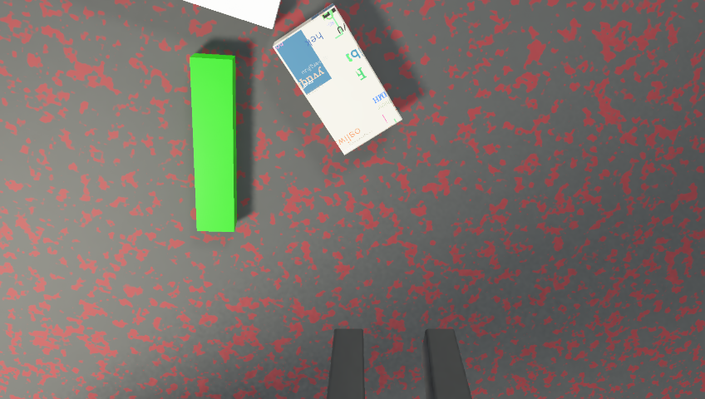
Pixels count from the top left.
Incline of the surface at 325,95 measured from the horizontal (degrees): 0
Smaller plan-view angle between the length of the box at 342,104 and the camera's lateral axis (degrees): 58
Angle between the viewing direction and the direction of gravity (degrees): 23
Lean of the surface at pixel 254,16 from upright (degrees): 90
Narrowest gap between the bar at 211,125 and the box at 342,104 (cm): 3
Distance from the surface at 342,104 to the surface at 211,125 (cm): 9
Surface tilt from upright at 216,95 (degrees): 90
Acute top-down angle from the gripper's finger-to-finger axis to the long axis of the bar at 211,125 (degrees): 86
